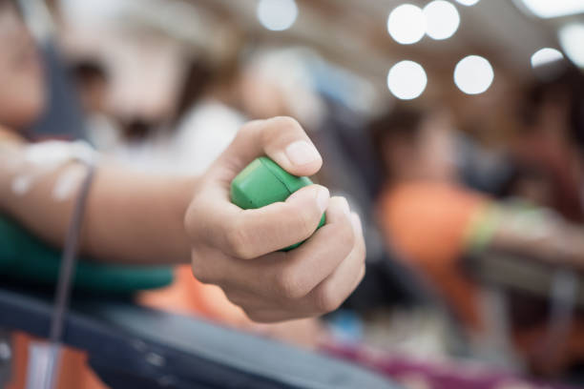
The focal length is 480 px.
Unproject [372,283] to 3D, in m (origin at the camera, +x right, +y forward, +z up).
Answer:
(0.17, 1.03, -0.19)

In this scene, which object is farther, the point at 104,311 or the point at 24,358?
the point at 104,311

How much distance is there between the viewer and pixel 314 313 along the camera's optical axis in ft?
0.74

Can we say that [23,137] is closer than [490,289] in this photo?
Yes

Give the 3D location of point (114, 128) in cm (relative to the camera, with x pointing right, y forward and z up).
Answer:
(-68, 185, 25)

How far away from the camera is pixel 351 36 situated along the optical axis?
9.44 feet

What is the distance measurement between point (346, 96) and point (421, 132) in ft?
1.79

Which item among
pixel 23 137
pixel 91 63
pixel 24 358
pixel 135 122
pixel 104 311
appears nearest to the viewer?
pixel 24 358

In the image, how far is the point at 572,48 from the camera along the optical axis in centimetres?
46

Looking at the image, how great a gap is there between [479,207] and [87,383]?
34.4 inches

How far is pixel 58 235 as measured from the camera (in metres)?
0.32

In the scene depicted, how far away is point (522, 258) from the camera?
30.7 inches

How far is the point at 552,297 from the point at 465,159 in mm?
1298

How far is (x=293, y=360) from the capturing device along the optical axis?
1.13 feet

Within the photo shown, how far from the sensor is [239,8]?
2639mm

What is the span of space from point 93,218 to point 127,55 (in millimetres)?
3188

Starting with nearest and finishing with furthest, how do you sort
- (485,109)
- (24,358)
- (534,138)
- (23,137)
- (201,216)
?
1. (201,216)
2. (24,358)
3. (23,137)
4. (534,138)
5. (485,109)

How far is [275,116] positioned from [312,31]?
263 centimetres

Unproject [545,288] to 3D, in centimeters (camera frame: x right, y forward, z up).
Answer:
(40, 77, -15)

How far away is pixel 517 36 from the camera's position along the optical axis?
1.86ft

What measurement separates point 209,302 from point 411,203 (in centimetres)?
69

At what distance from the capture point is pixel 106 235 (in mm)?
316

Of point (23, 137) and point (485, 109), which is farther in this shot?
point (485, 109)
